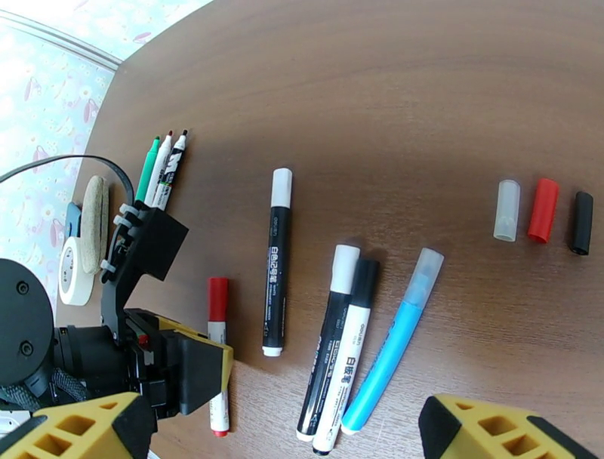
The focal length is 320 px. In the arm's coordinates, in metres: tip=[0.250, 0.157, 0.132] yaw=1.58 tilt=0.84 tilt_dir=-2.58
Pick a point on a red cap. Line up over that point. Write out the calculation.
Red cap: pixel (546, 196)
Spot straight below the gripper: (389, 364)
Error right in the picture ≈ 0.113 m
Error up in the picture ≈ 0.092 m
Picture right, in the arm's axes = (cos(yaw), sin(yaw)) = (cos(1.58), sin(1.58)) = (-0.009, 1.000)
Picture up, in the arm's axes = (-sin(yaw), cos(yaw)) = (-1.000, -0.009)
Move = error right × picture right + error up × picture up = 0.113 × (-0.009, 1.000) + 0.092 × (-1.000, -0.009) = (-0.093, 0.112) m
Target = tip + move = (0.250, 0.157) + (-0.093, 0.112) = (0.157, 0.269) m
Length of the move = √((-0.093)² + 0.112²) = 0.146 m
Lined up before moving (within 0.02 m)? 0.146 ≥ 0.02, so no
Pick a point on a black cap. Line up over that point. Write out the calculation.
Black cap: pixel (368, 268)
Spot straight below the gripper: (389, 364)
Error right in the picture ≈ -0.012 m
Error up in the picture ≈ 0.061 m
Picture right, in the arm's axes = (cos(yaw), sin(yaw)) = (cos(1.58), sin(1.58)) = (-0.009, 1.000)
Picture up, in the arm's axes = (-sin(yaw), cos(yaw)) = (-1.000, -0.009)
Move = error right × picture right + error up × picture up = -0.012 × (-0.009, 1.000) + 0.061 × (-1.000, -0.009) = (-0.061, -0.013) m
Target = tip + move = (0.250, 0.157) + (-0.061, -0.013) = (0.189, 0.144) m
Length of the move = √((-0.061)² + (-0.013)²) = 0.062 m
Lined up before moving (within 0.02 m)? 0.062 ≥ 0.02, so no
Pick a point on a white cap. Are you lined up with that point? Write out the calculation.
White cap: pixel (508, 201)
Spot straight below the gripper: (389, 364)
Error right in the picture ≈ 0.085 m
Error up in the picture ≈ 0.092 m
Picture right, in the arm's axes = (cos(yaw), sin(yaw)) = (cos(1.58), sin(1.58)) = (-0.009, 1.000)
Picture up, in the arm's axes = (-sin(yaw), cos(yaw)) = (-1.000, -0.009)
Move = error right × picture right + error up × picture up = 0.085 × (-0.009, 1.000) + 0.092 × (-1.000, -0.009) = (-0.093, 0.084) m
Target = tip + move = (0.250, 0.157) + (-0.093, 0.084) = (0.157, 0.241) m
Length of the move = √((-0.093)² + 0.084²) = 0.125 m
Lined up (within 0.02 m)? 0.125 ≥ 0.02, so no
